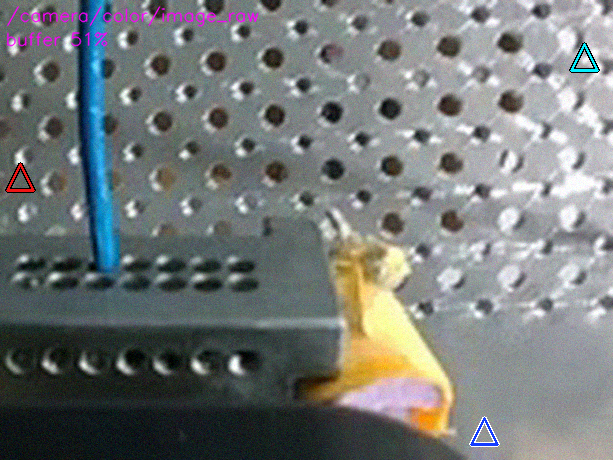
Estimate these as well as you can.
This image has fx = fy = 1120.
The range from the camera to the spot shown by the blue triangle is 0.412 m.
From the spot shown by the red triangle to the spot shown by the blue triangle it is 0.188 m.
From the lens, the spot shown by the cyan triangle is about 0.400 m away.
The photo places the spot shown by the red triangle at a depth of 0.396 m.
